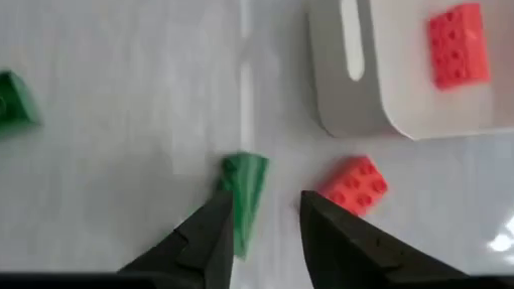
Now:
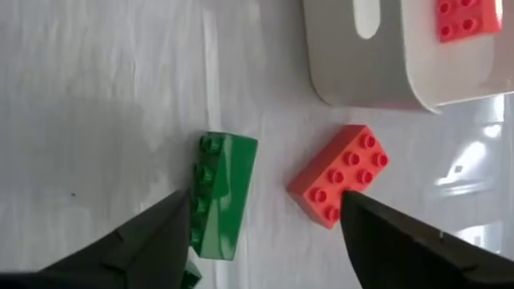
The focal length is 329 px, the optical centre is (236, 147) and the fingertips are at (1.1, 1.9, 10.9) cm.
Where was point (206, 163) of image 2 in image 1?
[226, 176]
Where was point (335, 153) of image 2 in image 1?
[339, 178]
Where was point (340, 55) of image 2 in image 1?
[338, 95]
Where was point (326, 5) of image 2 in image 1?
[327, 57]
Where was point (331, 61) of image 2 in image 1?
[332, 101]
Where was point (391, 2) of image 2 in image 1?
[369, 50]
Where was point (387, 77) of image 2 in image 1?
[370, 109]
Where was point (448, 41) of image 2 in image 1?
[446, 89]
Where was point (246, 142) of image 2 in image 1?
[259, 160]
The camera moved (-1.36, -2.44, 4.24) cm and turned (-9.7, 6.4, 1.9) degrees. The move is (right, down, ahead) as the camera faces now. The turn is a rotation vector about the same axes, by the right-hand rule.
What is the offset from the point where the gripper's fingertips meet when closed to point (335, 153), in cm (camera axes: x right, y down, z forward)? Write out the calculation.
In image 1: (339, 178)
Lens distortion: small
Without the rotation = (339, 178) rotated by (9.7, -6.4, -1.9) degrees = (300, 119)
Shift in x = 300 - 335 = -35 px
Pixels from centre = 300 - 236 = 64 px
Depth = (focal length * move right - pixels from centre * move ahead) / shift = (329 * (-1.36) - 64 * 4.24) / (-35) = (-447.44 - 271.36) / (-35) = -718.8 / (-35) = 20.5 cm
Right of the camera = (x - centre x) * depth / focal length = (335 - 236) * 20.5 / 329 = 6.2 cm
Down from the camera = (y - centre y) * depth / focal length = (153 - 147) * 20.5 / 329 = 0.4 cm
From the fingertips = (right, down, depth) - fingertips = (6.2, 0.4, 20.5) - (1.1, 1.9, 10.9) = (5.1, -1.5, 9.6) cm
Between the fingers? no
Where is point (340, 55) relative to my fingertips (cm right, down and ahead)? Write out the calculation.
In image 1: (338, 95)
Lens distortion: small
Without the rotation = (338, 95) rotated by (9.7, -6.4, -1.9) degrees = (300, 35)
Shift in x = 300 - 340 = -40 px
Pixels from centre = 300 - 236 = 64 px
Depth = (focal length * move right - pixels from centre * move ahead) / shift = (329 * (-1.36) - 64 * 4.24) / (-40) = (-447.44 - 271.36) / (-40) = -718.8 / (-40) = 18.0 cm
Right of the camera = (x - centre x) * depth / focal length = (340 - 236) * 18.0 / 329 = 5.7 cm
Down from the camera = (y - centre y) * depth / focal length = (55 - 147) * 18.0 / 329 = -5.0 cm
From the fingertips = (right, down, depth) - fingertips = (5.7, -5.0, 18.0) - (1.1, 1.9, 10.9) = (4.6, -6.9, 7.1) cm
Between the fingers? no
